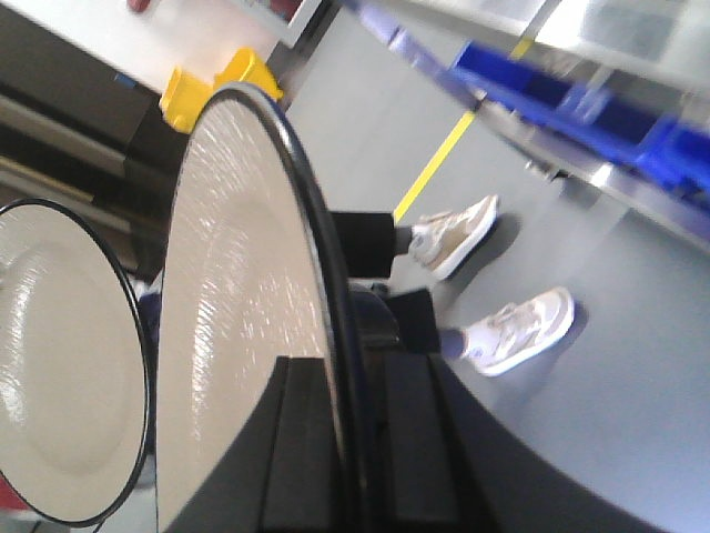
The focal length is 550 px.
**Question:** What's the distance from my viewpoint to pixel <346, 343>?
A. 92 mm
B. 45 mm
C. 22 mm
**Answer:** A. 92 mm

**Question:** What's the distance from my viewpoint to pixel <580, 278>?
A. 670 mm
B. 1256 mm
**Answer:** B. 1256 mm

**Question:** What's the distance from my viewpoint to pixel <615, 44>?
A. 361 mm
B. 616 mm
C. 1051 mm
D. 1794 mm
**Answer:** A. 361 mm

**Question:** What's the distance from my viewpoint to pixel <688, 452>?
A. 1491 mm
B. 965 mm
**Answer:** B. 965 mm

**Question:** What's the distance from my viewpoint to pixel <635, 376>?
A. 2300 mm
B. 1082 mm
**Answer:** B. 1082 mm

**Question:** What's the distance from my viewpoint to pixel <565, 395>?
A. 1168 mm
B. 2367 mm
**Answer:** A. 1168 mm

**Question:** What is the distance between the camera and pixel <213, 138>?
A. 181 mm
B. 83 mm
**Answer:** A. 181 mm

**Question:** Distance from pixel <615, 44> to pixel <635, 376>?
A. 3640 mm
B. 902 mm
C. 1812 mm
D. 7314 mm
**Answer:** B. 902 mm

